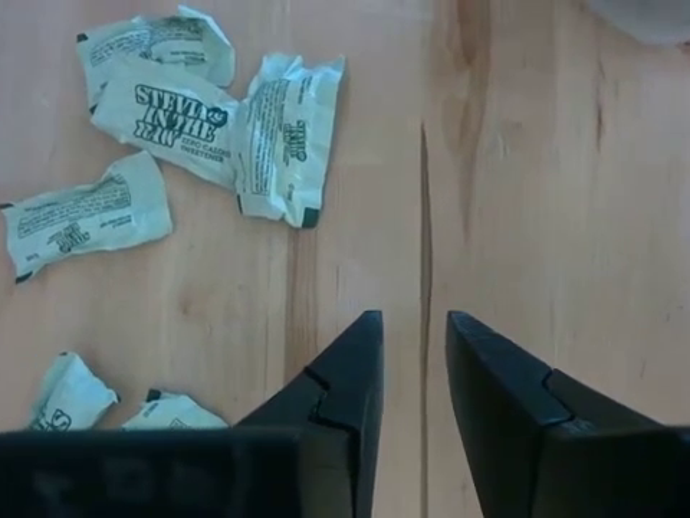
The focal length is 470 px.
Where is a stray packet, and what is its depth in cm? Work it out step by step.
Position in the image: (109, 215)
Endpoints: (6, 241), (164, 191)
Span in pixels = √((164 − 6)² + (241 − 191)²) = 166 px
Real span ≈ 5.8 cm
Distance = focal length × real span / span in pixels = 470 × 5.8 / 166 = 16.4 cm
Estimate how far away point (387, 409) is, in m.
0.14
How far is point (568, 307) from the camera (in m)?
0.14
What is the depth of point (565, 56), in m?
0.15
